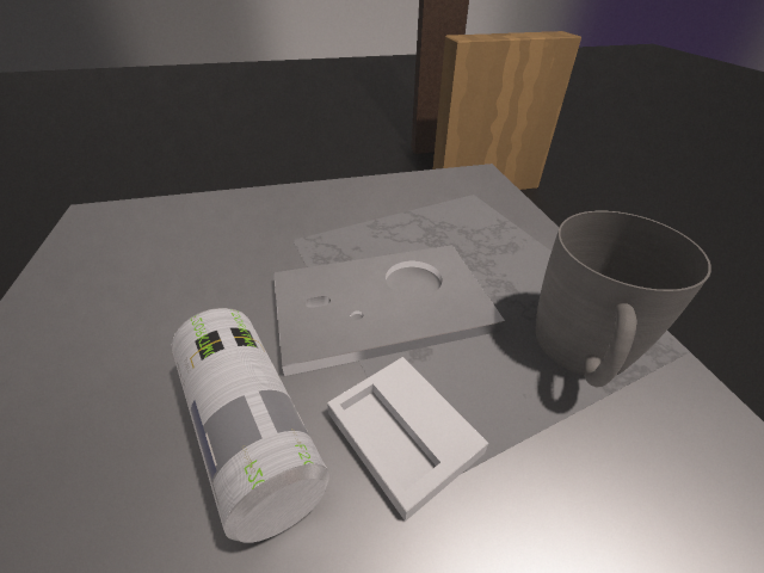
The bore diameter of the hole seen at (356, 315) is 1.0 centimetres.
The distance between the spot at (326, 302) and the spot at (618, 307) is 21.3 centimetres.
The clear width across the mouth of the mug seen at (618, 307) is 8.4 centimetres.
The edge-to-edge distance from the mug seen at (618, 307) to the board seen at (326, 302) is 2.3 centimetres.
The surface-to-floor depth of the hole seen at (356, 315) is 0.3 centimetres.
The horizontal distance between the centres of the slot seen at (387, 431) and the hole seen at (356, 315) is 10.2 centimetres.
